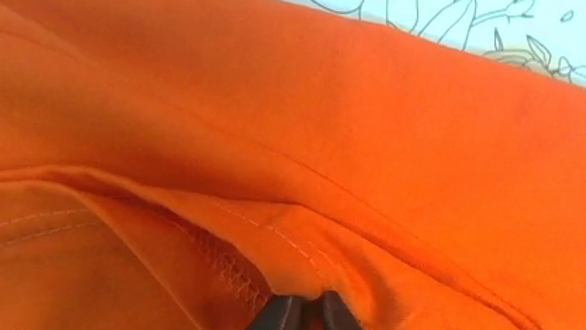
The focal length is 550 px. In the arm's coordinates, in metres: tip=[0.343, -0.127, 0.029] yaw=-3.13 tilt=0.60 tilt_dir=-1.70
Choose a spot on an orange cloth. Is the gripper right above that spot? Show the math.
Orange cloth: pixel (124, 151)
Going straight down, the gripper lands at: (307, 298)
Gap right in the image: about -0.045 m
Gap up in the image: about 0.041 m
Image right, in the arm's axes = (cos(yaw), sin(yaw)) = (cos(-3.13), sin(-3.13)) = (-1.000, -0.012)
Image up, in the arm's axes = (-sin(yaw), cos(yaw)) = (0.012, -1.000)
Move = gap right * image right + gap up * image up = -0.045 * (-1.000, -0.012) + 0.041 * (0.012, -1.000) = (0.045, -0.040) m
Goal = tip + move = (0.343, -0.127) + (0.045, -0.040) = (0.388, -0.167) m
Length of the move = sqrt(0.045^2 + (-0.040)^2) = 0.060 m
Lined up (within 0.02 m)? 0.060 >= 0.02, so no
